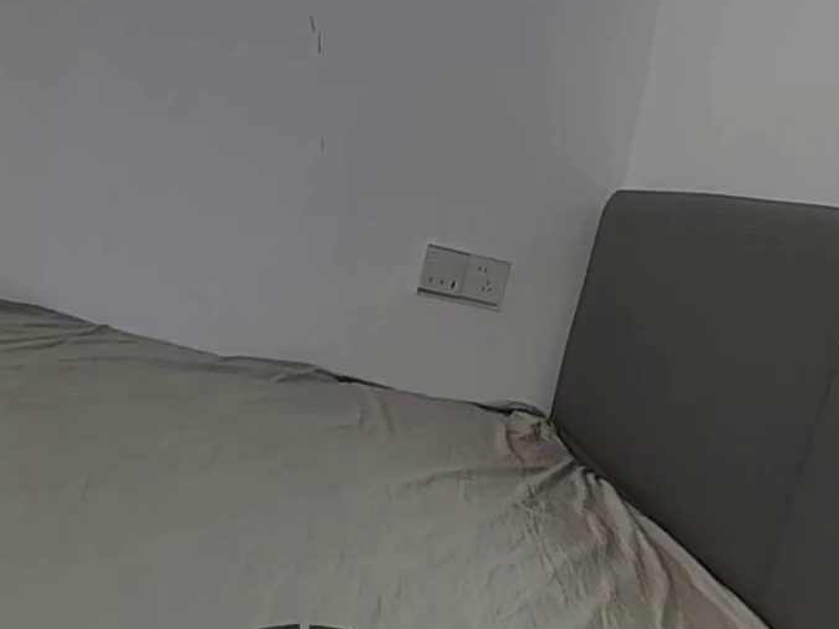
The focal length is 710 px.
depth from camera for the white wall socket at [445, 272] 139.5cm.
